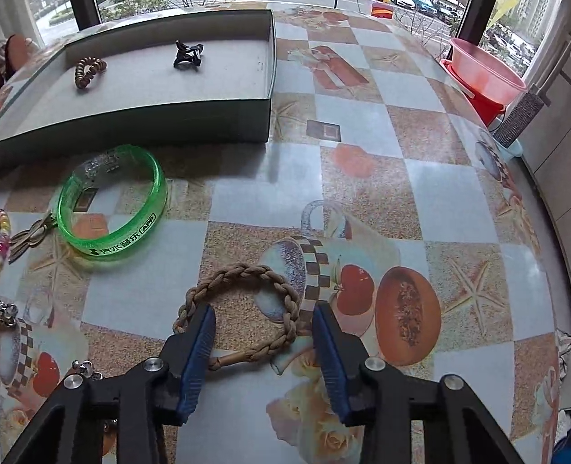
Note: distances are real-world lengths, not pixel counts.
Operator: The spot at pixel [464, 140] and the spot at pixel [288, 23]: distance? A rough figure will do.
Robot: The distance is about 28 cm.
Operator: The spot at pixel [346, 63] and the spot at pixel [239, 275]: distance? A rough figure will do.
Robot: The distance is about 24 cm.
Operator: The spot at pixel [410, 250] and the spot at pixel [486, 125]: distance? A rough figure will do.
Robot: The distance is about 121 cm.
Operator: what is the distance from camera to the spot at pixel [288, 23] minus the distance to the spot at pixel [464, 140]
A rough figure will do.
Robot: The spot at pixel [288, 23] is 11 cm farther back.
